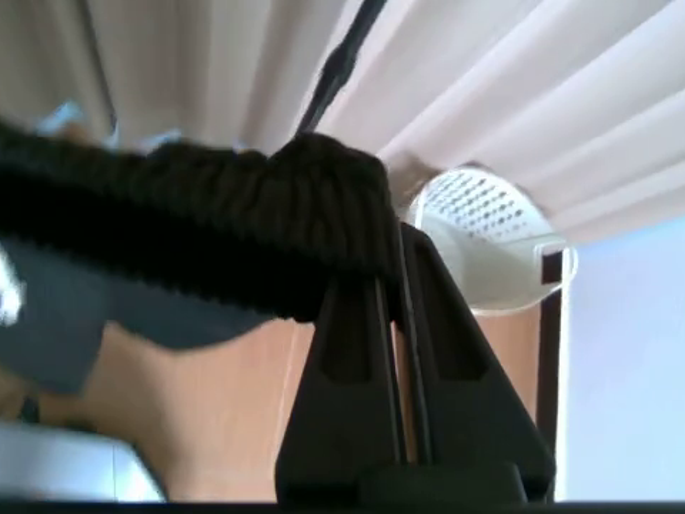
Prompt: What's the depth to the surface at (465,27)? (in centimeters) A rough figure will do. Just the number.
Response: 71

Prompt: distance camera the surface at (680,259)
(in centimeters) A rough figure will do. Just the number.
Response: 116

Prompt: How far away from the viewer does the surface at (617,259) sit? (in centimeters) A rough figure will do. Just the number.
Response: 134

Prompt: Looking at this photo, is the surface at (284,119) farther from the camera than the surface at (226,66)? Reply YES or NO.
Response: YES.

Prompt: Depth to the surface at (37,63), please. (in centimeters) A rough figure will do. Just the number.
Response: 98

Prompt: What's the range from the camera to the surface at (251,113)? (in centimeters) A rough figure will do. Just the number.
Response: 111

